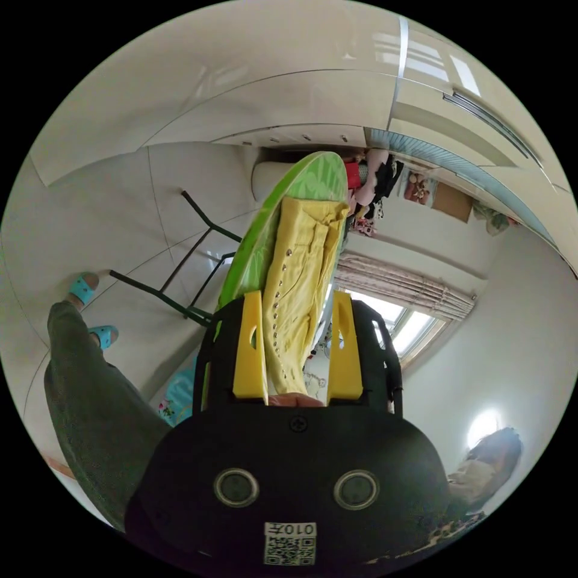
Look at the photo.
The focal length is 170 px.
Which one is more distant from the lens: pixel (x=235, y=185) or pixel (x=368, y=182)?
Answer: Pixel (x=235, y=185).
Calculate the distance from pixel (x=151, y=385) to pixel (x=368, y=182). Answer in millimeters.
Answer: approx 2142 millimetres
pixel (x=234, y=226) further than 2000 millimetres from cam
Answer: no
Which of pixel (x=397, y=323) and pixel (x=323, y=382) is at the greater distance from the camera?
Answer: Pixel (x=323, y=382) is the more distant one.
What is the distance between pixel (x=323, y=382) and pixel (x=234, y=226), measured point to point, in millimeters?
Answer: They're about 3539 millimetres apart.
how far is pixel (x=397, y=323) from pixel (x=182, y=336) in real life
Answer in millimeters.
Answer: 3554 millimetres
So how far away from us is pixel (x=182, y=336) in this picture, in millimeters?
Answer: The camera is 1177 millimetres from pixel (x=182, y=336).
